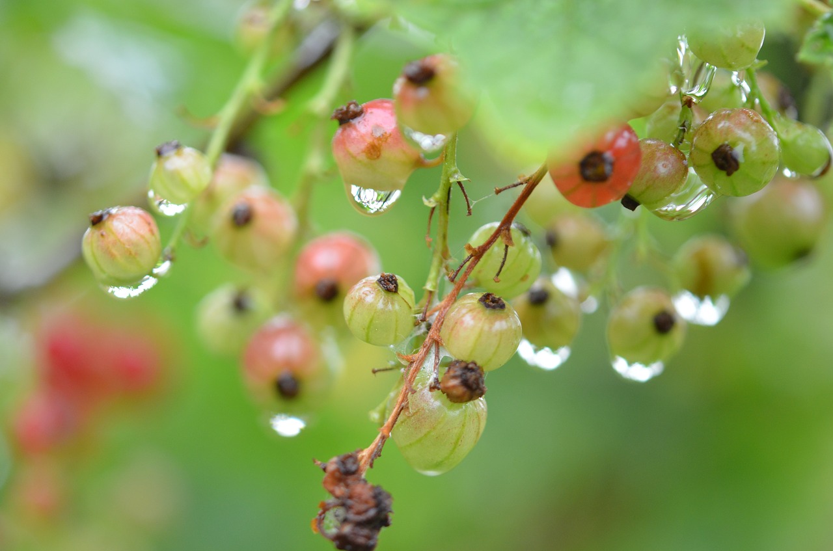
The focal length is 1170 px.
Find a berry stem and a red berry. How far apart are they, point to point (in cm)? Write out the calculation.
Berry stem: at (438, 324), depth ≈ 11.0 cm
Red berry: at (372, 146), depth ≈ 11.4 cm
Gap across the image ≈ 1.8 cm
Depth gap = 11.4 − 11.0 = 0.4 cm
Straight-line distance = √(gap across the image² + depth gap²) = √(1.8² + 0.4²) = 1.8 cm
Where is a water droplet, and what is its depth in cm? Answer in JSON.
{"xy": [143, 282], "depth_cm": 12.7}
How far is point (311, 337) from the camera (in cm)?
15.3
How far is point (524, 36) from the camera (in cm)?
9.2
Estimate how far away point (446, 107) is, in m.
0.10
